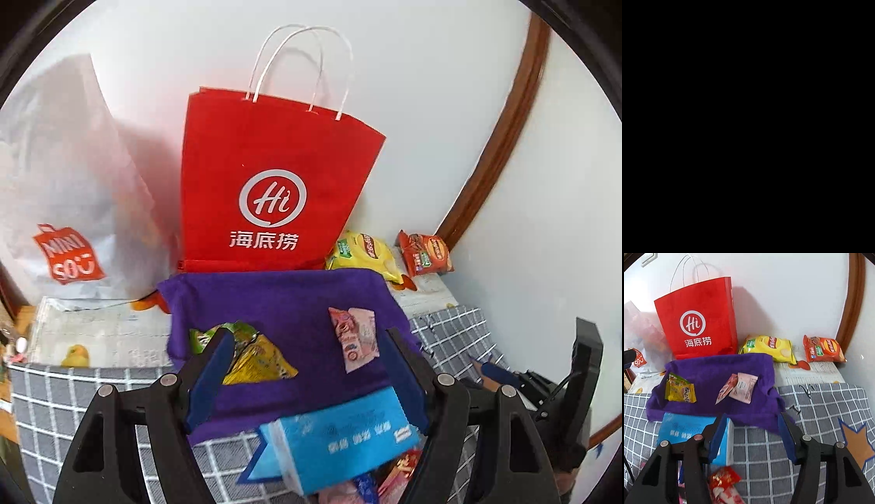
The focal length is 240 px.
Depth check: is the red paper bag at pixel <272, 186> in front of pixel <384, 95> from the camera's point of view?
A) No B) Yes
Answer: B
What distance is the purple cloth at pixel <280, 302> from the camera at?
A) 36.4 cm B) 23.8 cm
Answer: A
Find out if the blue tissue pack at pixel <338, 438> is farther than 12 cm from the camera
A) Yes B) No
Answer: A
